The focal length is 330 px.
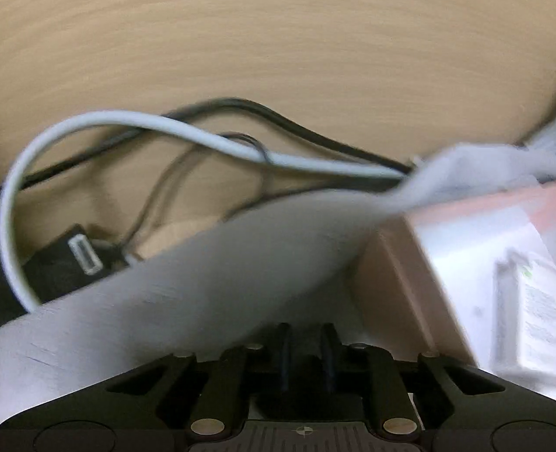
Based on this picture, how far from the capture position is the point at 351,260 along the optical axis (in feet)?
0.463

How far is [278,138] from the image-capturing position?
167mm

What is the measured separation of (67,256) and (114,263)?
0.031m

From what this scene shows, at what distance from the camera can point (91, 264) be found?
0.165 m

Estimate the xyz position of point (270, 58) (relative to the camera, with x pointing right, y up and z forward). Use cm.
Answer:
(-0.5, 7.8, 13.8)

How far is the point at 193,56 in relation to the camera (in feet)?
0.416

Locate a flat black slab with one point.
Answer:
(305, 360)

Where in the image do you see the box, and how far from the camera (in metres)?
(398, 284), 0.109 metres

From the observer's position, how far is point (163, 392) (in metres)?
0.068

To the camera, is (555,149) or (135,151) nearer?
(135,151)

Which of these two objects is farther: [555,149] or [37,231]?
[555,149]

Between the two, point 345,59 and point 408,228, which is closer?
point 408,228

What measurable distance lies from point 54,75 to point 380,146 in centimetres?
19.0

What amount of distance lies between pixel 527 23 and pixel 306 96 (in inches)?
6.45

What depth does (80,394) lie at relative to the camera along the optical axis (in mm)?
62

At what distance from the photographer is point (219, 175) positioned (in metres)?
0.179

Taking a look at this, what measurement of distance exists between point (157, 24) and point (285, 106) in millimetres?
78

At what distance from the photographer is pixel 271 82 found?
0.148 metres

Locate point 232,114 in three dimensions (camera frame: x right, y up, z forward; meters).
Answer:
(-0.023, 0.055, 0.152)
